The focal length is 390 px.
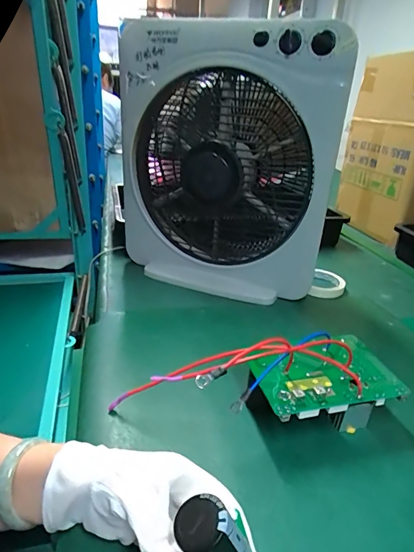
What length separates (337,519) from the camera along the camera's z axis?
339 millimetres

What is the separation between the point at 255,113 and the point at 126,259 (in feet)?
1.235

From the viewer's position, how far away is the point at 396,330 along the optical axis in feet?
2.034

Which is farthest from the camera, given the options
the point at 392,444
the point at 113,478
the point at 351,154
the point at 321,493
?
the point at 351,154

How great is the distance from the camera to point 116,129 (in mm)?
1878

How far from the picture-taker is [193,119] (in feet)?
2.020

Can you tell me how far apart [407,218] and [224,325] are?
631mm

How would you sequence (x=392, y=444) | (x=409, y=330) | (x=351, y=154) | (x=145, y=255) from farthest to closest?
(x=351, y=154) → (x=145, y=255) → (x=409, y=330) → (x=392, y=444)

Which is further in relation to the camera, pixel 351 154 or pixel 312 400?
pixel 351 154

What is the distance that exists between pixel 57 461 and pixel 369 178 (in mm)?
995

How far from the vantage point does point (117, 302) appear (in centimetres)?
64.6

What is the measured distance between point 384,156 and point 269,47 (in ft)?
1.665

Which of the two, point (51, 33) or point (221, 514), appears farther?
point (51, 33)

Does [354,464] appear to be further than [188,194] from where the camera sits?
No

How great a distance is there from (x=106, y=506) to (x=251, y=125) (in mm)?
554

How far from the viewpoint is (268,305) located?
67.0 cm

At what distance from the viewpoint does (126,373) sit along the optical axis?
1.618 ft

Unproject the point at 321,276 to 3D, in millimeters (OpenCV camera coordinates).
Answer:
(226, 0, 767)

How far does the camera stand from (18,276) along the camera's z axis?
3.113ft

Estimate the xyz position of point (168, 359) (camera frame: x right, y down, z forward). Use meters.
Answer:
(-0.051, 0.111, 0.510)

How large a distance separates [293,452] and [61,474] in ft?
0.750

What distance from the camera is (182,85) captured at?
24.82 inches

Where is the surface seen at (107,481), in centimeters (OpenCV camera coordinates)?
(-7.0, 14.5, 27.4)
